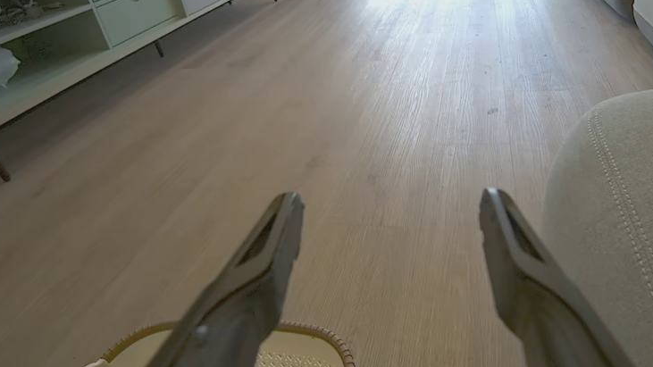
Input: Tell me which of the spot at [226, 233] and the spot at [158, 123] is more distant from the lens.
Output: spot at [158, 123]
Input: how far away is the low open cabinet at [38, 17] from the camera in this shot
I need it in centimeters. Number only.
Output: 137.8
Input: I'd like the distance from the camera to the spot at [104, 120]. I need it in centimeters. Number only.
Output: 153.3
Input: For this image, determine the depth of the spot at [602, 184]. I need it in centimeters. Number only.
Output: 35.9
